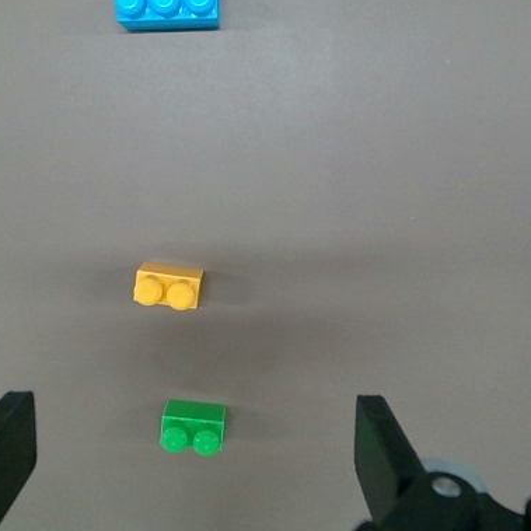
In the gripper's own frame, what is the left/right and up/down move toward the blue three-stud brick at [164, 6]? I need it in cm. 5.2 cm left, then 21.0 cm up.
Identify whether the end effector should move up or down in the wrist image to point at the green brick at [192, 425]. Down.
fingertips—the yellow block distance? I need it in cm. About 36.5 cm.
If I wanted my jaws lined up with the green brick at [192, 425], how far would I slide sideways? I need it in cm. 3.0 cm left.
What's the along-axis gap between the gripper tips and the green brick at [192, 425]? I need it in cm. About 36.3 cm.
How far off is the blue three-stud brick at [164, 6] from whoever took this picture? I need it in cm. About 49.4 cm.
